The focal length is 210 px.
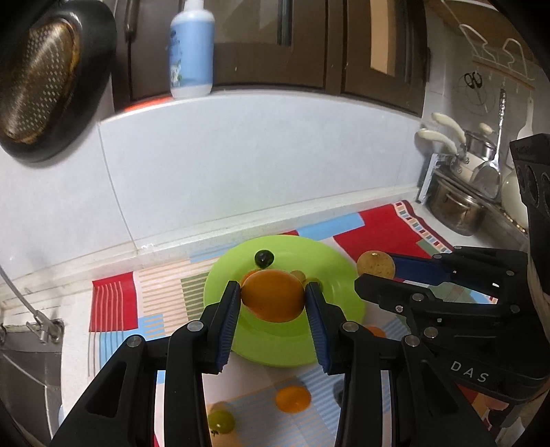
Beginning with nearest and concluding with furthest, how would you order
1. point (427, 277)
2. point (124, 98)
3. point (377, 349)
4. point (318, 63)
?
point (377, 349), point (427, 277), point (124, 98), point (318, 63)

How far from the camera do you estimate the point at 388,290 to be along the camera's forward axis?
106 mm

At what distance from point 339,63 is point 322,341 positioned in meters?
0.45

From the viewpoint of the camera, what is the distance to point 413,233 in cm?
40.9

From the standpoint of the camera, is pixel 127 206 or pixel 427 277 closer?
pixel 427 277

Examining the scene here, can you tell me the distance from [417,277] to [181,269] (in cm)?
30.6

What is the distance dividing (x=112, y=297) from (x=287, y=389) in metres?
0.28

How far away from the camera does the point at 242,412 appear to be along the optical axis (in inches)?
6.28

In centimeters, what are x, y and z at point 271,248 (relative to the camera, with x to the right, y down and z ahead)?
(-0.3, 2.4, 34.1)

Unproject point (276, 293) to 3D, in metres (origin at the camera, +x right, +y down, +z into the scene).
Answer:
(0.002, 0.032, 0.108)

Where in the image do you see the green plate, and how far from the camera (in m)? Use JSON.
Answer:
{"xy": [344, 293], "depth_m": 0.276}

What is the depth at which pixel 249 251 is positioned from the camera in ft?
1.08

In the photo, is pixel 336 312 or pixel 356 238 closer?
pixel 336 312

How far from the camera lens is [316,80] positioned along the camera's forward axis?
31.0cm

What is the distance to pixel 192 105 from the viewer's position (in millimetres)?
211

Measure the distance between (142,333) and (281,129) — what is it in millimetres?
346

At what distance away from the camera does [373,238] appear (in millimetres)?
388

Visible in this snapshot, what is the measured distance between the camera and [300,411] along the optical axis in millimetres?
153
